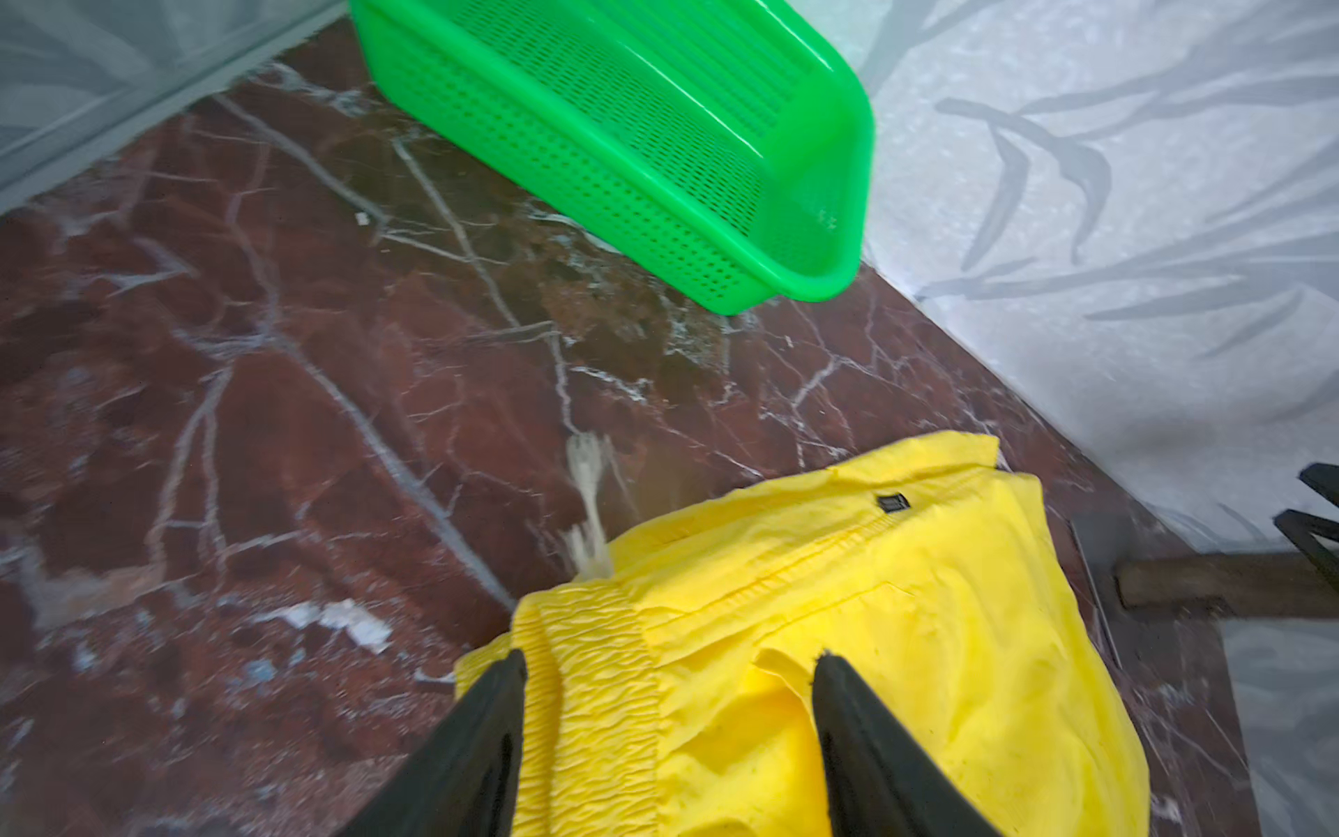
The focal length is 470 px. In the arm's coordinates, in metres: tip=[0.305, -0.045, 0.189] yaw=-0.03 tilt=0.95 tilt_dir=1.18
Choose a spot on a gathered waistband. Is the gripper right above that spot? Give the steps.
Gathered waistband: at (594, 653)
Where the gripper would land: (543, 654)
Offset right in the picture ≈ 0.022 m
Offset up in the picture ≈ 0.000 m
Picture right, in the arm's axes = (cos(yaw), sin(yaw)) = (cos(-0.03), sin(-0.03)) = (1.000, -0.030)
Picture up, in the arm's axes = (-sin(yaw), cos(yaw)) = (0.030, 1.000)
Move = offset right · picture right + offset up · picture up = 0.022 · (1.000, -0.030) + 0.000 · (0.030, 1.000) = (0.022, -0.001) m
Goal = tip + move = (0.305, -0.045) + (0.022, -0.001) = (0.327, -0.046) m
Distance to move = √(0.022² + (-0.001)²) = 0.022 m
Lined up (within 0.02 m)? 0.022 ≥ 0.02, so no
